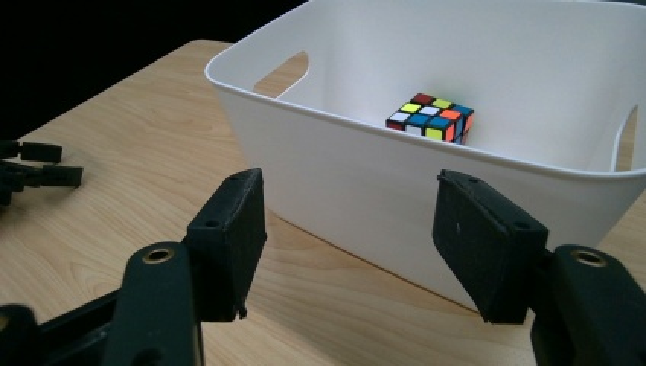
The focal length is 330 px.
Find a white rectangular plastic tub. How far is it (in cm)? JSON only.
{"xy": [537, 61], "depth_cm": 25.4}
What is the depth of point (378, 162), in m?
0.172
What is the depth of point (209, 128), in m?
0.452
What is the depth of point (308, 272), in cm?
27.4
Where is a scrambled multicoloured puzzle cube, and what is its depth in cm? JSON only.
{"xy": [428, 118], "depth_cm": 28.8}
